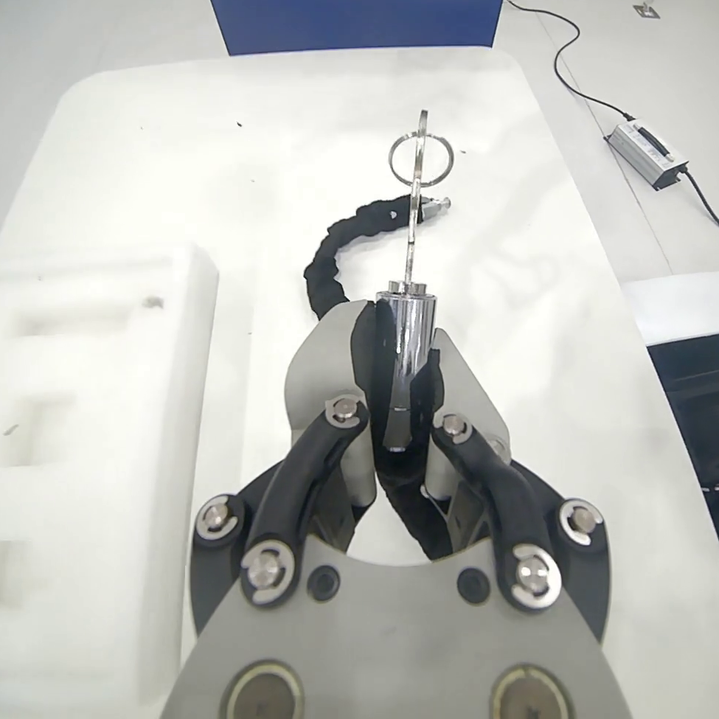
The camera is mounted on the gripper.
1. Starting from the middle of the photo, should the arm slide right or left to avoid the power adapter?
left
2. Suppose a robot drags the white foam tray at (78,363) a little to the left. Relative to the image, is that toward the centre or away from the centre?
away from the centre
